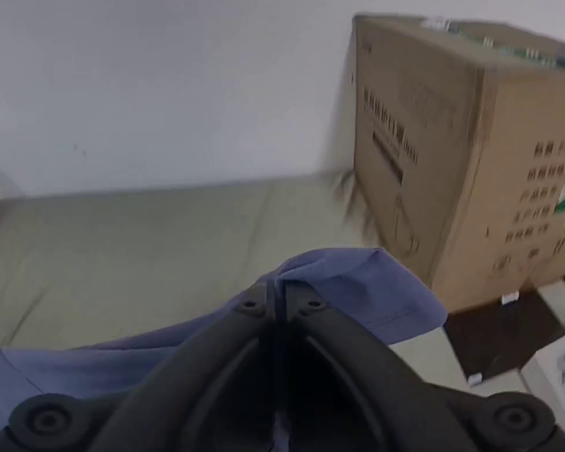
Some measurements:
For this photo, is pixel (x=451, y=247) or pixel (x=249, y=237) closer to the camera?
Pixel (x=451, y=247)

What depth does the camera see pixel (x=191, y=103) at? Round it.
91 centimetres

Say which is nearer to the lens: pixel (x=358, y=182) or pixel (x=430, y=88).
Pixel (x=430, y=88)

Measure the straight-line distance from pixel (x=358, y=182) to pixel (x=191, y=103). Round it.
57 centimetres

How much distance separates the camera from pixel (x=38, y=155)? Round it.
97 centimetres

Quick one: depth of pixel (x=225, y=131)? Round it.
98 centimetres

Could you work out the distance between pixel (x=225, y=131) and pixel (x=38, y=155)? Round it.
71 centimetres

